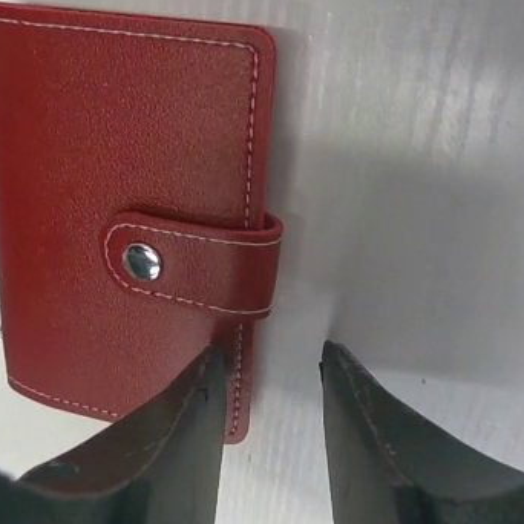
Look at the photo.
distance from fingertips to the card holder at (123,123)? Answer in mm. Roughly is fine.
Answer:
65
